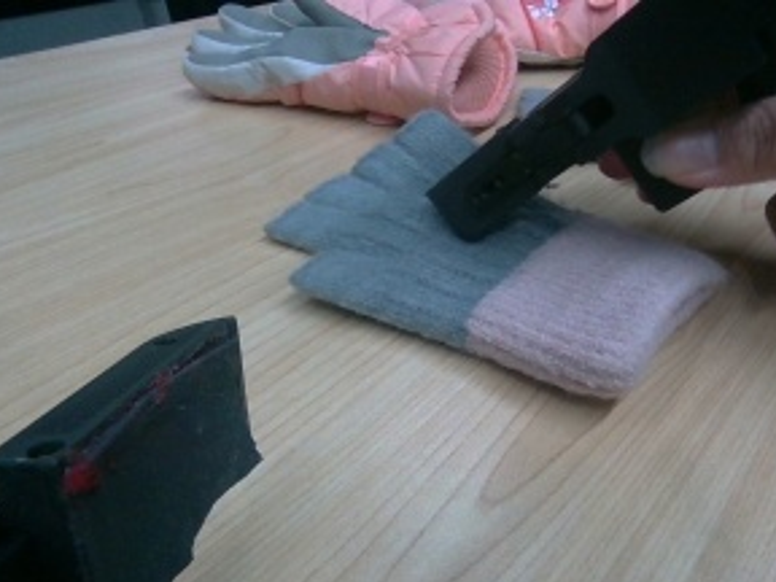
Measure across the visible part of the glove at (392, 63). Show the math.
Actual size ~ 19.2 cm
Opposite edges: (184, 63), (515, 63)
Apparent size = 515 - 184 = 331 px
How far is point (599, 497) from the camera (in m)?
0.144
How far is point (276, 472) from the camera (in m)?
0.148
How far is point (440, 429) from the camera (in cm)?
16.0
